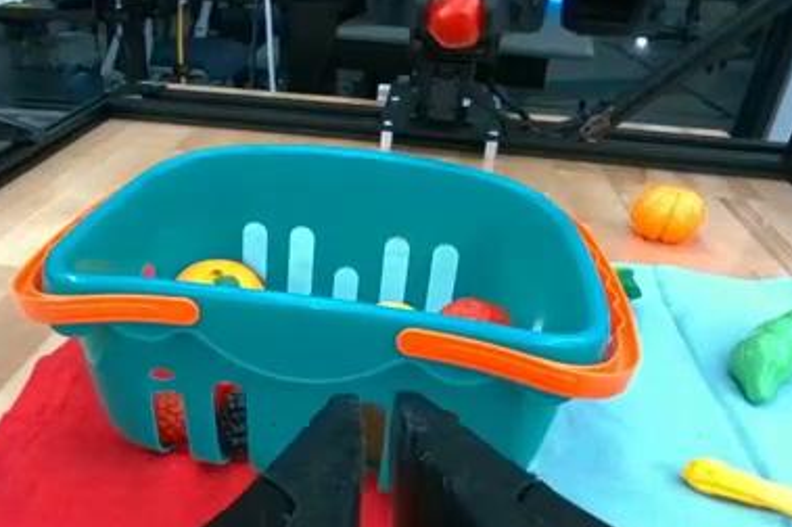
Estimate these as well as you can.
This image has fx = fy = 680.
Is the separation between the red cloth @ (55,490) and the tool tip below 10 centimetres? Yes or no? No.
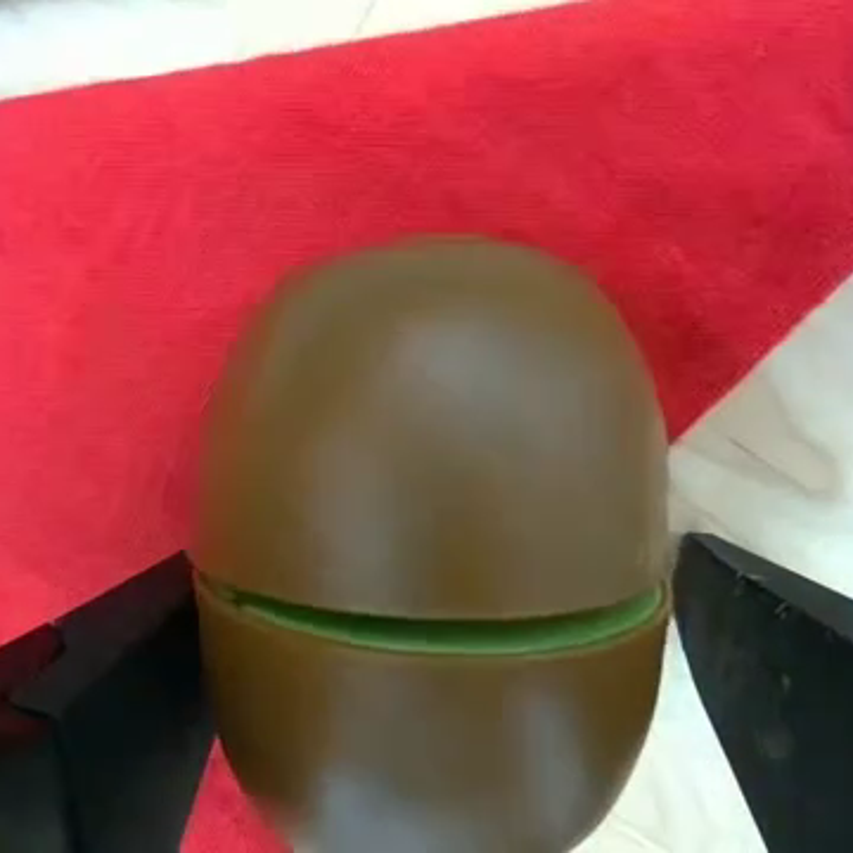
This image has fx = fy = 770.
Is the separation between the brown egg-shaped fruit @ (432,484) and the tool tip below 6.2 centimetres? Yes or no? Yes.
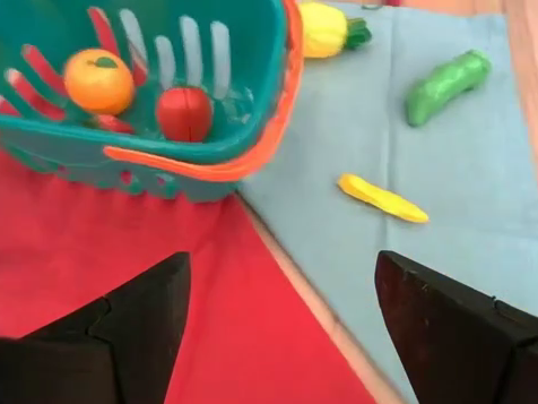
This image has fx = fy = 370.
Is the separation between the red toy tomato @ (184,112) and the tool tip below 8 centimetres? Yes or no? No.
